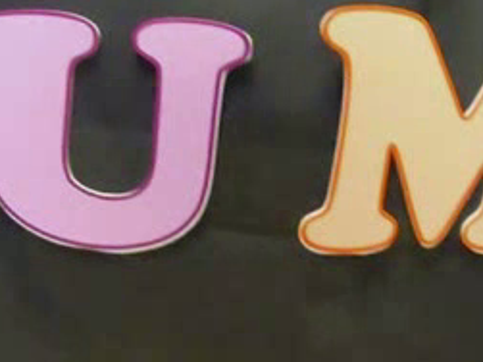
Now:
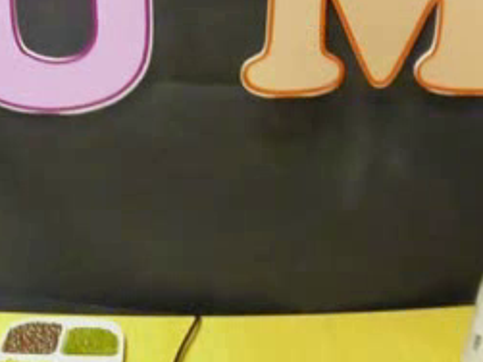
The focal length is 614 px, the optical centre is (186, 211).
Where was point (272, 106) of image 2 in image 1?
[324, 261]
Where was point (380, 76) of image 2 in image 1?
[430, 236]
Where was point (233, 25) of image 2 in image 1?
[293, 175]
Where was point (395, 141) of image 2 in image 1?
[434, 296]
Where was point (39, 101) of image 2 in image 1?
[83, 236]
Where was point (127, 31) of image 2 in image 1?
[186, 174]
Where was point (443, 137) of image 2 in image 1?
[478, 292]
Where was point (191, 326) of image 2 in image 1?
out of view
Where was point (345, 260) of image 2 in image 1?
out of view
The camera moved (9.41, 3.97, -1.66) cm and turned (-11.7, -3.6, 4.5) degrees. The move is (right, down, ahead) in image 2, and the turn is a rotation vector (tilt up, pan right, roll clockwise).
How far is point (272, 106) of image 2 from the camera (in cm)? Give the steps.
Match in image 1: (324, 261)
Lens distortion: too large to triangulate
Depth by eye ≈ 66.0 cm
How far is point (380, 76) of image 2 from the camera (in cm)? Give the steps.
Match in image 1: (430, 236)
Lens distortion: too large to triangulate
Depth by eye ≈ 63.2 cm
